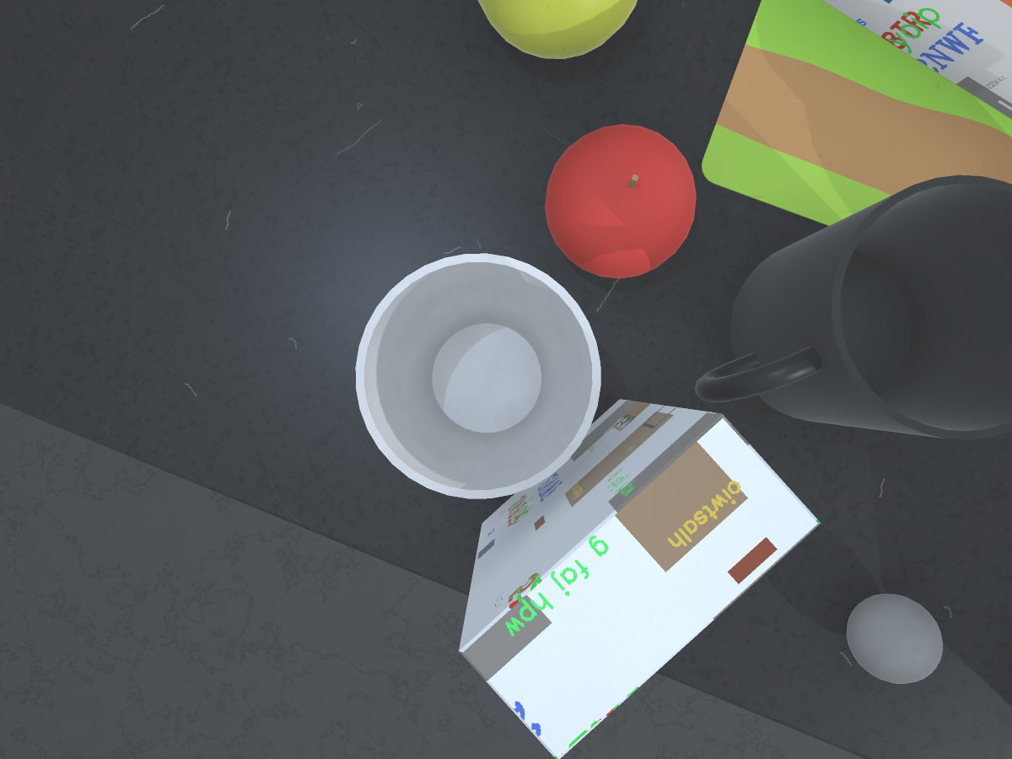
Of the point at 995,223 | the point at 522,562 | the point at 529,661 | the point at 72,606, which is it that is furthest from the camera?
the point at 72,606

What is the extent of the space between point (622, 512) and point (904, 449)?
0.793ft

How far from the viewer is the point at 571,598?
0.189 metres

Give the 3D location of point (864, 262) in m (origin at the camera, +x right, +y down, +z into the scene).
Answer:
(0.176, -0.057, 0.360)

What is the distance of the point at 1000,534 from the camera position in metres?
0.364

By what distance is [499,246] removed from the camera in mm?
365

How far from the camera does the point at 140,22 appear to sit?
36.6 cm

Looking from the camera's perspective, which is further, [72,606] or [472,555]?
[72,606]

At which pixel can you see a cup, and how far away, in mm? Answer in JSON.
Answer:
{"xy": [478, 376], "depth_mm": 361}

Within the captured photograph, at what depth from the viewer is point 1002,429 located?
250mm

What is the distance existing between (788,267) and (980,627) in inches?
8.42

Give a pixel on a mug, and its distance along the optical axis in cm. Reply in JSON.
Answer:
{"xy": [893, 317], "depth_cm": 36.0}

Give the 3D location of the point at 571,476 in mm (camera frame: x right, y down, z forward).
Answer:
(25, 37, 281)

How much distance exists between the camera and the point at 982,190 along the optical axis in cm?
25.5

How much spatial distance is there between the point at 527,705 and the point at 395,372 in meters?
0.145

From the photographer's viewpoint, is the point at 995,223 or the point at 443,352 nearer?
the point at 995,223

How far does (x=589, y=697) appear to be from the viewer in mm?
189

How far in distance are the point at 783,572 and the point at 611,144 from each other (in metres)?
0.222

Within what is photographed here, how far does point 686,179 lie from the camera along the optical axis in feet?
1.027
